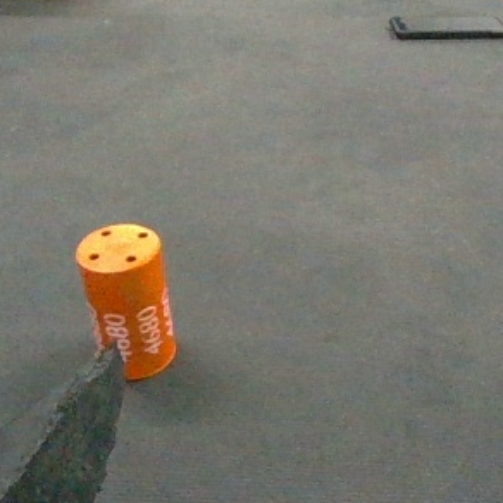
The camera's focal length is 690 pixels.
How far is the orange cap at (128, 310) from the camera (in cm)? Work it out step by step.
Physical span ≈ 9.1 cm
Opposite edges: (114, 224), (140, 379)
Apparent span = √((140 - 114)² + (379 - 224)²) = 157 px
Depth = focal length × physical span / apparent span = 690 × 9.1 / 157 = 40.0 cm
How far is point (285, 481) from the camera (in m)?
0.348
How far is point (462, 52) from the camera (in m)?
0.968
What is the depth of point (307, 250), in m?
0.526
